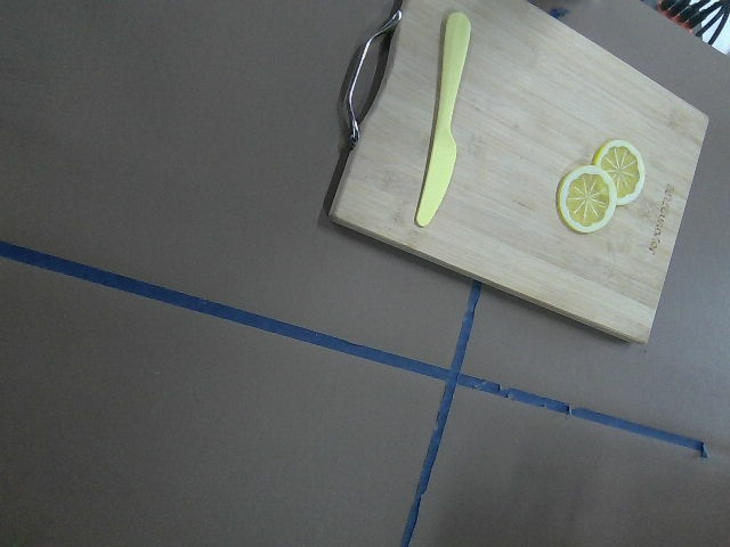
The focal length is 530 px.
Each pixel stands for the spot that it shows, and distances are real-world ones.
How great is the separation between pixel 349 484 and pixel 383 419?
2.27 inches

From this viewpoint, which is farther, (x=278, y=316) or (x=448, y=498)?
(x=448, y=498)

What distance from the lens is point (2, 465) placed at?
1.137ft

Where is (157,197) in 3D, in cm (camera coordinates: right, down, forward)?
(-14.7, -5.6, 37.5)

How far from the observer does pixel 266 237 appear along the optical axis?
1.315ft

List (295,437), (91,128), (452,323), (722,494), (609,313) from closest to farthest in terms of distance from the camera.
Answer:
(91,128)
(295,437)
(452,323)
(609,313)
(722,494)

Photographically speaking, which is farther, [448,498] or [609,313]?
[609,313]

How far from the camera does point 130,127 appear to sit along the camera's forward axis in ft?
1.211

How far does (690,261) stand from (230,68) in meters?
0.477

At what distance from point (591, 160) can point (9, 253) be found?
0.465m

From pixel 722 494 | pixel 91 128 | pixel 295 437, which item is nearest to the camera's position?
pixel 91 128

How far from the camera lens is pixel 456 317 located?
454 millimetres

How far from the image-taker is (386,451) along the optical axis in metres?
0.435

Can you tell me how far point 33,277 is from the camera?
0.351 meters

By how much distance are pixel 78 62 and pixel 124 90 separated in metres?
0.033

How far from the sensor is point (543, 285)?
46.5 centimetres

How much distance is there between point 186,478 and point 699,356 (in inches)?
19.95

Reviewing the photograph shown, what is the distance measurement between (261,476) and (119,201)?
22.7 cm

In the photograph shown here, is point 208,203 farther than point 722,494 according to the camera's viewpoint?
No

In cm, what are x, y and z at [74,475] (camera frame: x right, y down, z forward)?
(-19.8, 13.6, 36.1)

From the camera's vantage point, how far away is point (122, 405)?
0.370m

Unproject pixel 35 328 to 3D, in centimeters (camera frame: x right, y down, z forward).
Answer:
(-21.9, 3.5, 35.2)

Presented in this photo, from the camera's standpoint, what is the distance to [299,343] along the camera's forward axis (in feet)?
1.345
